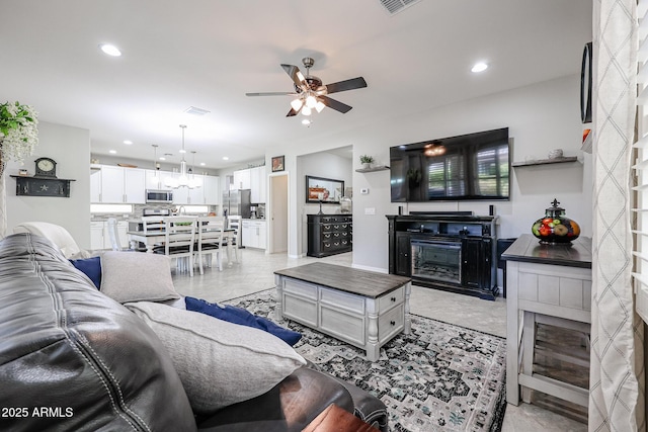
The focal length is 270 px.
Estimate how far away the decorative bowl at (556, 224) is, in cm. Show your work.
Edge pixels: (545, 209), (574, 240)
Physical size ≈ 27.9 cm
Size in pixels = √((574 − 545)² + (240 − 209)²) = 42 px
Distance from the camera = focal length × physical size / size in pixels = 270 × 27.9 / 42 = 179.4 cm
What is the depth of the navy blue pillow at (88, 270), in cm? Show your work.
Edge pixels: (97, 256), (97, 289)
Physical size ≈ 21.7 cm
Size in pixels = 289 − 256 = 33 px
Distance from the camera = focal length × physical size / size in pixels = 270 × 21.7 / 33 = 177.5 cm
